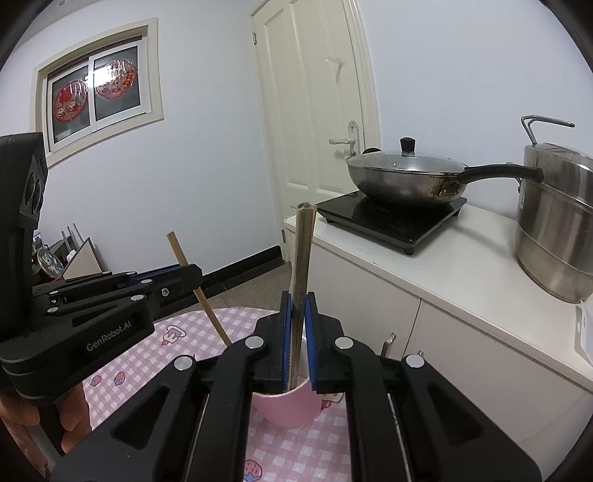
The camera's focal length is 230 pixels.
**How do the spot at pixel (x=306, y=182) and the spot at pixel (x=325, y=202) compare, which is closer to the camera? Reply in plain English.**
Going with the spot at pixel (x=325, y=202).

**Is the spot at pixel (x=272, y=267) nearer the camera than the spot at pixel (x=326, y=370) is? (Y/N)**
N

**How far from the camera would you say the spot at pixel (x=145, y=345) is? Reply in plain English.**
It's 33.3 cm away.

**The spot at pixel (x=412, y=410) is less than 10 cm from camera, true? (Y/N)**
Y

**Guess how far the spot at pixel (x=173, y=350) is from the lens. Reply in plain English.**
Approximately 32.8 cm.

